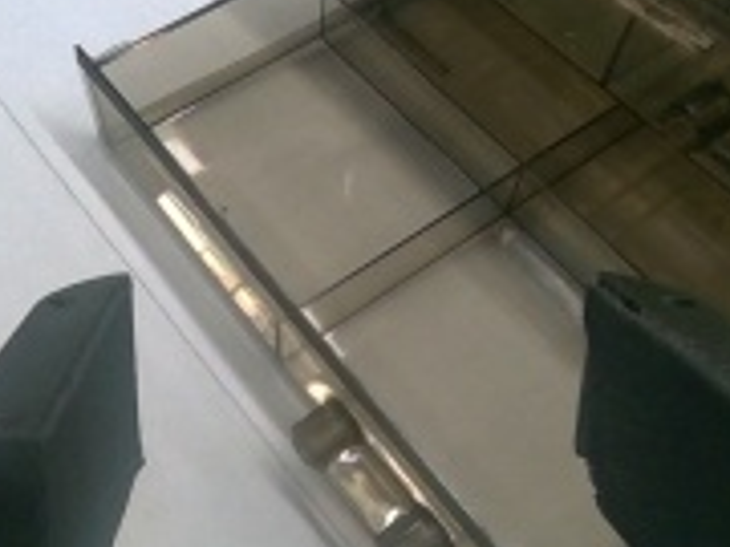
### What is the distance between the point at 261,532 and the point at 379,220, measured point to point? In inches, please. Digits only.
3

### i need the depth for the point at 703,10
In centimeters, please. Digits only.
16

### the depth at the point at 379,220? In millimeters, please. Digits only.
212

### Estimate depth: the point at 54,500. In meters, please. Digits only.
0.07

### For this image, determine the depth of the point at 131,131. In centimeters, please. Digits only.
19

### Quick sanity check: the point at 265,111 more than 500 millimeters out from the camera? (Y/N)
N

